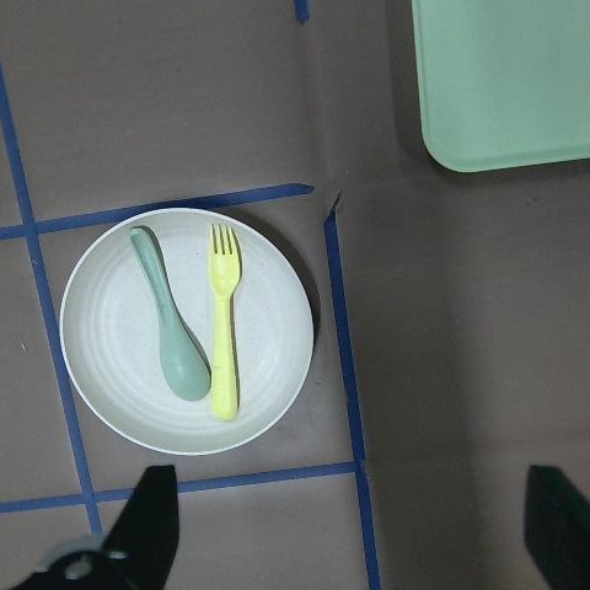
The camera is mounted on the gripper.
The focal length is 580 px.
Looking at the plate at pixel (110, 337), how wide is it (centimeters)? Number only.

20.5

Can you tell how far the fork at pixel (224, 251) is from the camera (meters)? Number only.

0.468

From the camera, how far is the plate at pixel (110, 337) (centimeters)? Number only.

49.0

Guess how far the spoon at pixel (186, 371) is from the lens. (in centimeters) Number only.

48.6

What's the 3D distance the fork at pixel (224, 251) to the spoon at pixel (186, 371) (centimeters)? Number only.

10.8

